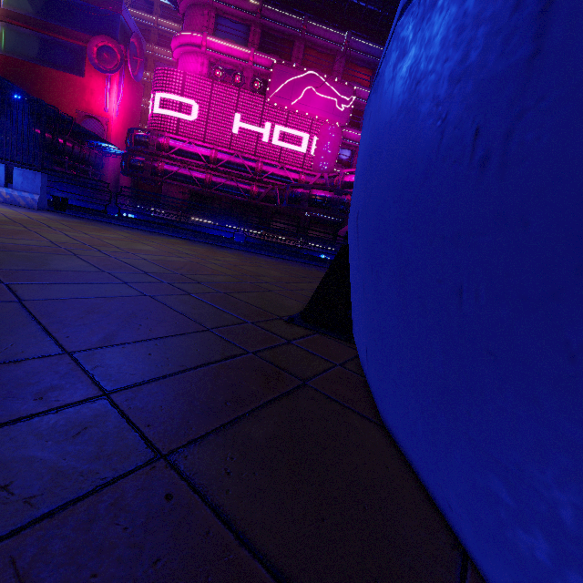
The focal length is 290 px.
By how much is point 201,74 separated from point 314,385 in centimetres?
4069

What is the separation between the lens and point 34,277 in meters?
2.49

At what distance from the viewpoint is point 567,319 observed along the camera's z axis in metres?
0.49

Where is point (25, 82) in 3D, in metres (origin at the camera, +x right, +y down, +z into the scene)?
(-32.99, -25.98, 36.22)

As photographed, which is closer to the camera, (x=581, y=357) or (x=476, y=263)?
(x=581, y=357)

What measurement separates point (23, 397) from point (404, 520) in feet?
4.73

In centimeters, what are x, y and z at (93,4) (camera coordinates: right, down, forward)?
(-2428, -3522, 3572)

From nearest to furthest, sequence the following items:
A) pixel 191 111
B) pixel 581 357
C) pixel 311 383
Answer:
1. pixel 581 357
2. pixel 311 383
3. pixel 191 111

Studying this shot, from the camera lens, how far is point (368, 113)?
167 centimetres

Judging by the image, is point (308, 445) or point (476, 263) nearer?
point (476, 263)

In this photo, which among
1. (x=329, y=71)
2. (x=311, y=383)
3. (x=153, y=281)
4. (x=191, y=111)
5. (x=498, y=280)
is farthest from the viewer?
(x=329, y=71)

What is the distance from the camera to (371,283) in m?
1.31

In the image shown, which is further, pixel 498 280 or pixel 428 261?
pixel 428 261

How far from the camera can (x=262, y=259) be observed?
823 centimetres

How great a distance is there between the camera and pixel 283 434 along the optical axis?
4.01 feet

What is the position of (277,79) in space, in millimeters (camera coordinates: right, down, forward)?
(-1555, -23318, 32094)

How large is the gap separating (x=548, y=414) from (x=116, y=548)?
3.26 ft

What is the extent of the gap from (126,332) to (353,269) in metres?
1.49

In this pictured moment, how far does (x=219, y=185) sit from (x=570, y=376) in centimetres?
3442

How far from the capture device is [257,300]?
3.41 meters

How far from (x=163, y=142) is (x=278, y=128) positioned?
1256 centimetres

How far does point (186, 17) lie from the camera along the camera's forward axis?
105 feet

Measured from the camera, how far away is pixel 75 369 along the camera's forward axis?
1.35m
